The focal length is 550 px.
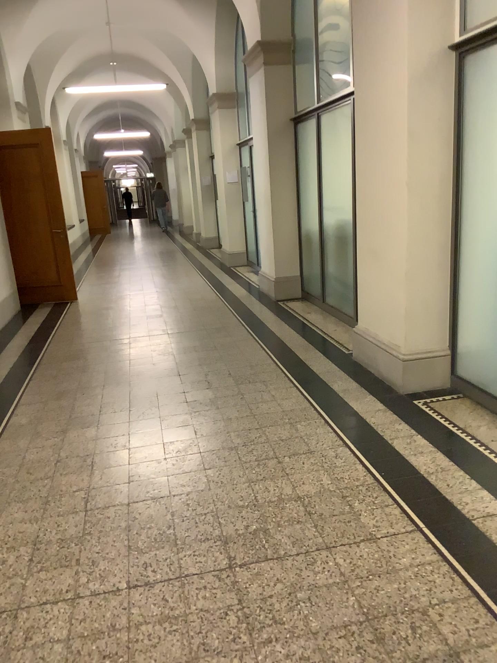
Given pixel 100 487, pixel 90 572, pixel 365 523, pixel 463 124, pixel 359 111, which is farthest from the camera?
pixel 359 111

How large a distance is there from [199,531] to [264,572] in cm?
40

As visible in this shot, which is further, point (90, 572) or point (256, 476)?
point (256, 476)

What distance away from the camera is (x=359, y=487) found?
268 centimetres

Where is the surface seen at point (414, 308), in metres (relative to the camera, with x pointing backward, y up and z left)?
(-3.69, 0.14, -1.10)

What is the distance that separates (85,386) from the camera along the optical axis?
4355 mm

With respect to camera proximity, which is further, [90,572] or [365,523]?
[365,523]

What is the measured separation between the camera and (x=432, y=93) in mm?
3391

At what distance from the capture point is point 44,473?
3.02 metres

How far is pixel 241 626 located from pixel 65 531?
1020 millimetres

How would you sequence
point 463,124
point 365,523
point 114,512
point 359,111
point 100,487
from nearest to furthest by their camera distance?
point 365,523 < point 114,512 < point 100,487 < point 463,124 < point 359,111

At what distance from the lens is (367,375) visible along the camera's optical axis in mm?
4195

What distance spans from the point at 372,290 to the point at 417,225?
0.77 metres

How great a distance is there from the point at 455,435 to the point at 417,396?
2.09 feet

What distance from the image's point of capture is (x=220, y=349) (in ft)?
16.4

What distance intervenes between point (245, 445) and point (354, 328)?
73.7 inches

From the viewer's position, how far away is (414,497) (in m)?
2.55

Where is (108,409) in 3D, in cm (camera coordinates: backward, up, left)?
(-386, -56, 98)

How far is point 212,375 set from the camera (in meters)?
4.38

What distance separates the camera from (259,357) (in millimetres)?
4707

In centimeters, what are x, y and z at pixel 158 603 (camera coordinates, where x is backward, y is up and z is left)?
(-202, -100, 34)

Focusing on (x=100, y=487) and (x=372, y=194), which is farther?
(x=372, y=194)

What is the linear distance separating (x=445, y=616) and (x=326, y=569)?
45 cm
